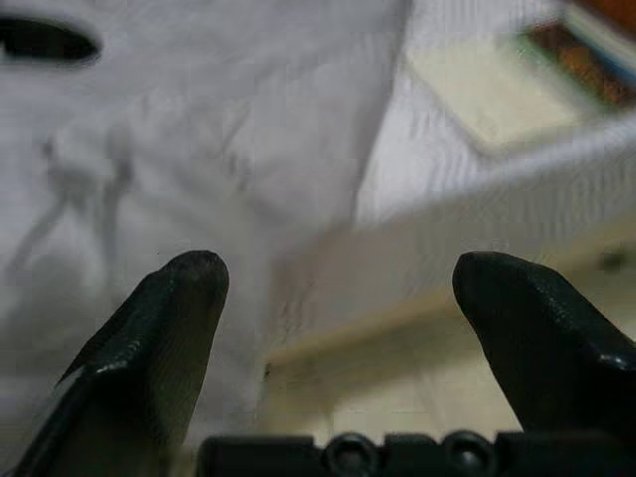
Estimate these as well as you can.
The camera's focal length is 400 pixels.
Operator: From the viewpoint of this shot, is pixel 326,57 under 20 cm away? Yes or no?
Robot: no
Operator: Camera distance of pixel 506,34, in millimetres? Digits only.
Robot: 602
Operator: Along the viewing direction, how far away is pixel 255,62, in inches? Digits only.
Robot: 18.9
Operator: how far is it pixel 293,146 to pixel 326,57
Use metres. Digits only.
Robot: 0.170
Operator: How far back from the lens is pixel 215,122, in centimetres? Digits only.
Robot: 39.9
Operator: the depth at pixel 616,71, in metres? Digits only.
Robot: 0.526
